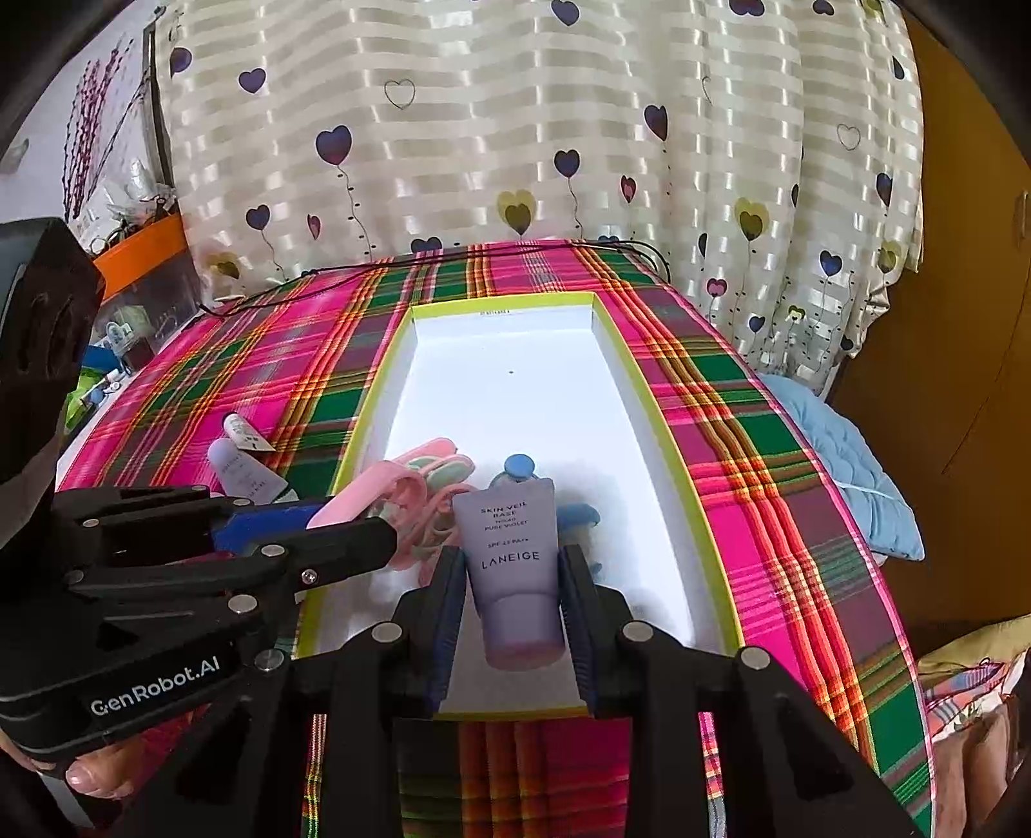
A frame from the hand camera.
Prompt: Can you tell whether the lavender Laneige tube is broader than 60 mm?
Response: nope

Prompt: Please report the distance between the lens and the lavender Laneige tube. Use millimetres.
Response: 126 mm

